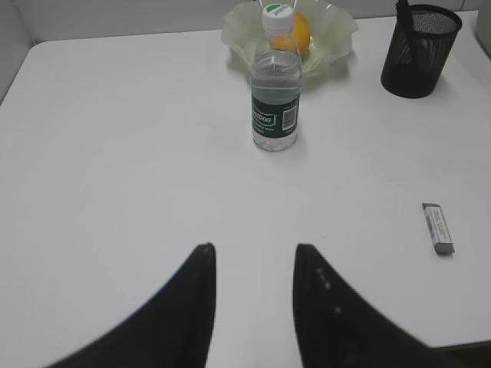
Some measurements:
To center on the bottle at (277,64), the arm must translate right.
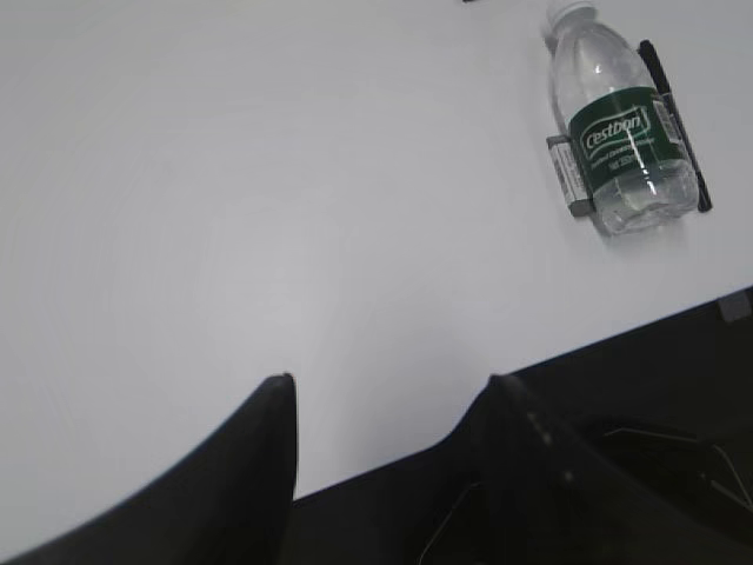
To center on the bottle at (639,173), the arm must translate right.
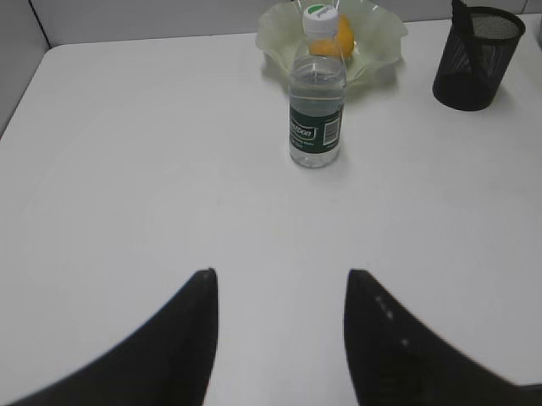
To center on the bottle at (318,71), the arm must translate right.
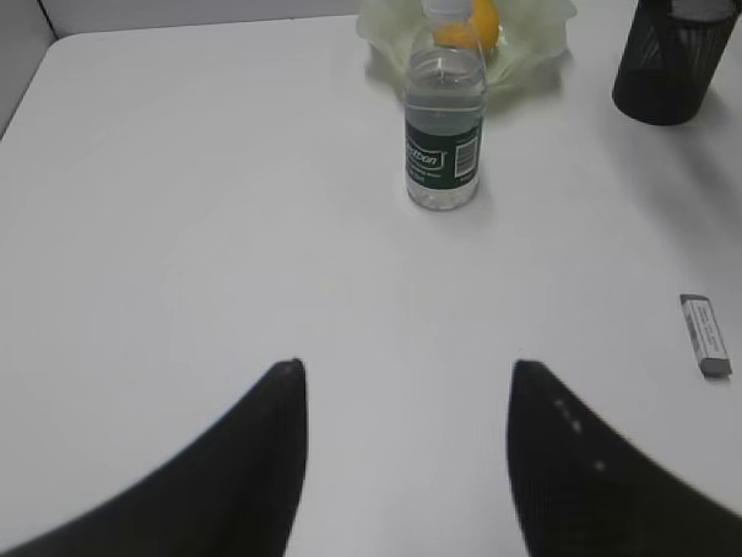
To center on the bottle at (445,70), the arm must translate right.
